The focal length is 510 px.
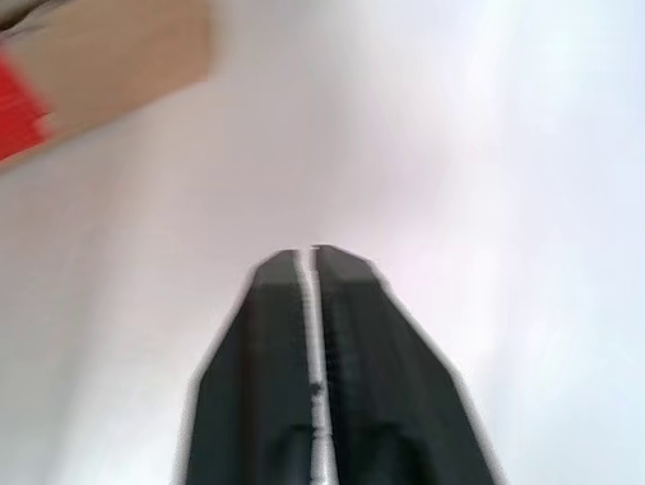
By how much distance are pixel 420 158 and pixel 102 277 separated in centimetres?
10.2

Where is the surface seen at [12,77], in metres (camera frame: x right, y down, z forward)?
(-0.071, -0.038, 0.107)

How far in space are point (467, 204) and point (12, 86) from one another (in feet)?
0.42

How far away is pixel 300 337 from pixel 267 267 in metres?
0.02

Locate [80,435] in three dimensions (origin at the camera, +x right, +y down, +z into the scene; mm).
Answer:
(-65, 52, 132)

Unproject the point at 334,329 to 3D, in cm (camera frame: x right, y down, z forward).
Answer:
(0.2, 1.2, 7.2)

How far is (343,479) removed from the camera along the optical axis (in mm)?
69

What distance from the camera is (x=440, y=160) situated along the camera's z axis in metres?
0.16

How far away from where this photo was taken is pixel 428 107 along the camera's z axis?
0.539ft

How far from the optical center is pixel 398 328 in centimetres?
7.2

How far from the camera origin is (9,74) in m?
0.11

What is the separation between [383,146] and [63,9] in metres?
0.10

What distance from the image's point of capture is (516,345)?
0.498ft

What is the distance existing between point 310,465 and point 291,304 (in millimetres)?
22

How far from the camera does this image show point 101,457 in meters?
0.13

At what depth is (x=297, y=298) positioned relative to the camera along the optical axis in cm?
7.6

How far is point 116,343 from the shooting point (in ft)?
0.44
